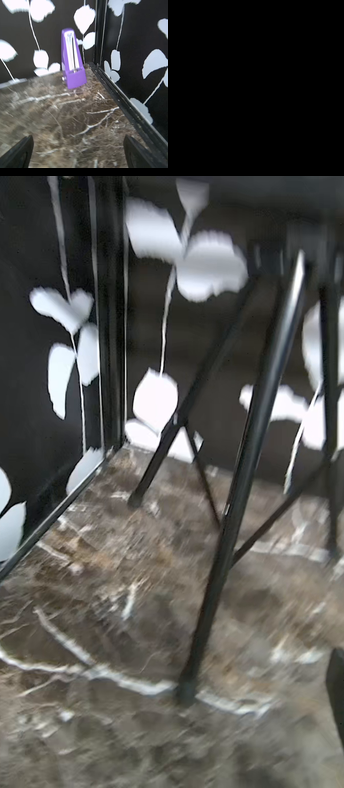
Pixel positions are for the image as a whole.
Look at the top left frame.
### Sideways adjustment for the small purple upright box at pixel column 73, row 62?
Left 1.6 centimeters

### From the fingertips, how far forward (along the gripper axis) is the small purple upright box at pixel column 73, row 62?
28.4 centimeters

